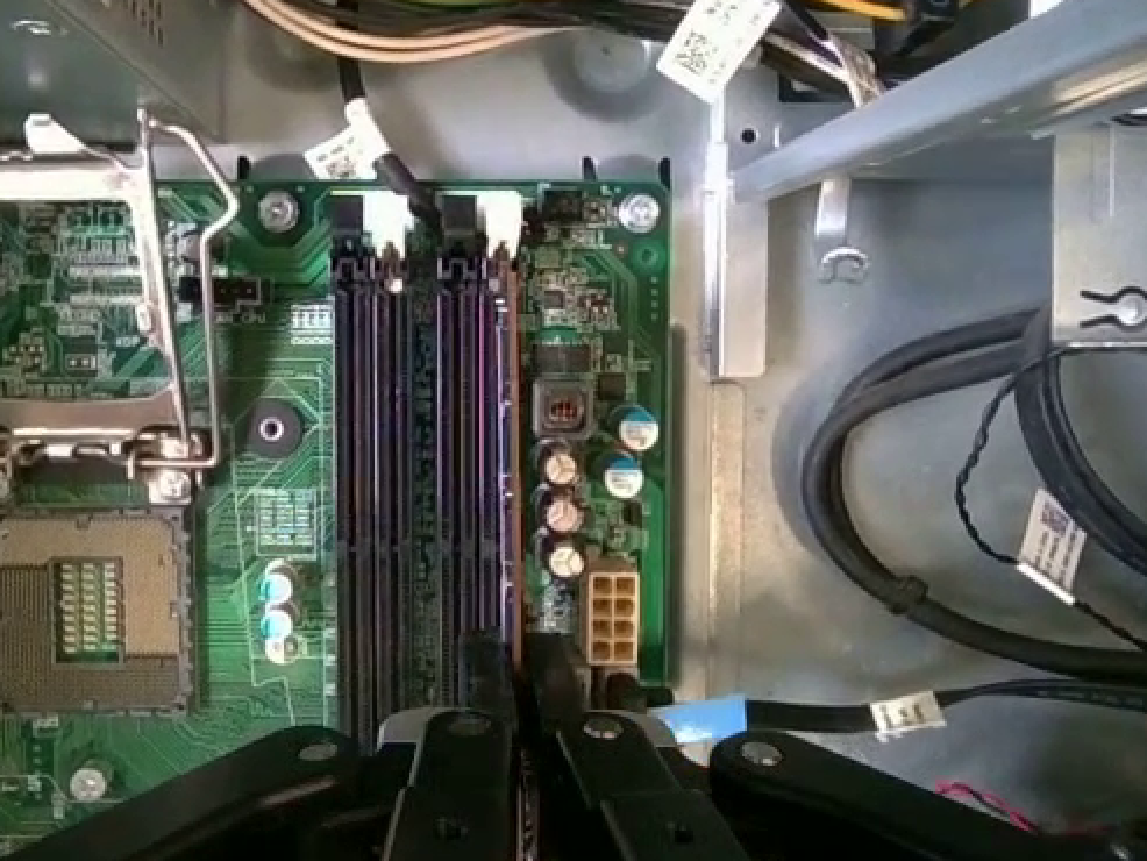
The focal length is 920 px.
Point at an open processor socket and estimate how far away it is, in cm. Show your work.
Position in the image: (91, 610)
Opposite edges: (86, 511), (90, 714)
Span in pixels = sqrt((90 - 86)**2 + (714 - 511)**2) = 203 px
Real span ~ 4.2 cm
Distance from the camera = focal length * real span / span in pixels = 920 * 4.2 / 203 = 19.0 cm
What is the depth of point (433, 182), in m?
0.184
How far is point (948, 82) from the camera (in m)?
0.108
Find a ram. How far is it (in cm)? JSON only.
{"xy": [515, 461], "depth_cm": 17.5}
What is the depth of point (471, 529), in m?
0.181
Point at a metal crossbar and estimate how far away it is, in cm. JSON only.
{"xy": [964, 87], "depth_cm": 10.5}
